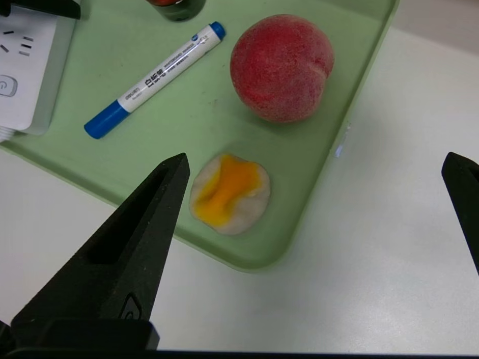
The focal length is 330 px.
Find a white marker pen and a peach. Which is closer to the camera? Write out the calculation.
White marker pen: at (209, 36), depth ≈ 27.0 cm
Peach: at (282, 55), depth ≈ 19.9 cm
Compare the depths: 19.9 < 27.0
Closer to the camera: peach
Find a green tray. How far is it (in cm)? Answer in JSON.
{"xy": [194, 121], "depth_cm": 28.1}
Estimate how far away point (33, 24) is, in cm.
27.6
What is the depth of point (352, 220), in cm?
25.7
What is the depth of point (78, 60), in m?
0.303
